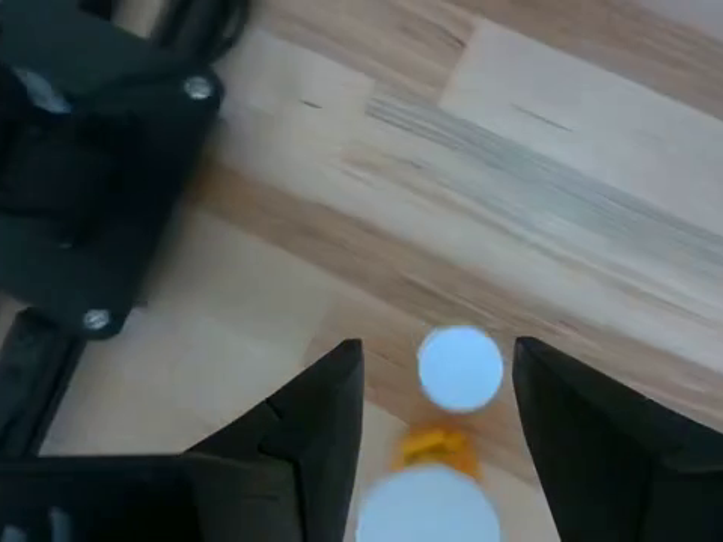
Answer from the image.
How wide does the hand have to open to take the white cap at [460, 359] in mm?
~26 mm
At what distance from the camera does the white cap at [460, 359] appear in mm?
~153 mm
